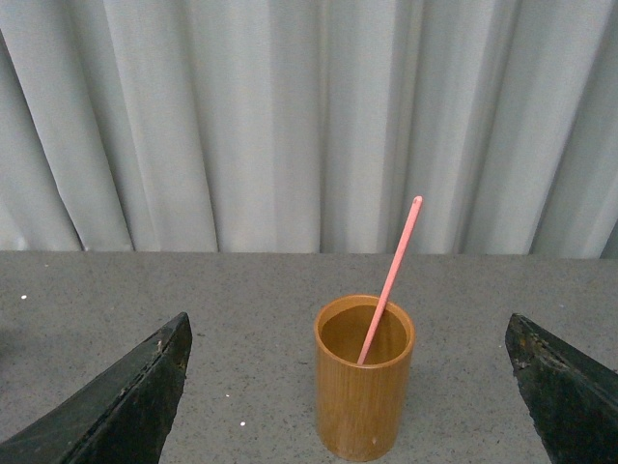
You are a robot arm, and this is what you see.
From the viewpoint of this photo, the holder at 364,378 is 28.2 centimeters away.
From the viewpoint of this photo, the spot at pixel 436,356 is 45.1 centimeters away.
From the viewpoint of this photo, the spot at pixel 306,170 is 57.3 centimeters away.
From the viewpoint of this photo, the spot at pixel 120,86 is 52.5 centimeters away.
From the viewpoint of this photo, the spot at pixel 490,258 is 62.9 centimeters away.
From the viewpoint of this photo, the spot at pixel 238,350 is 45.7 centimeters away.
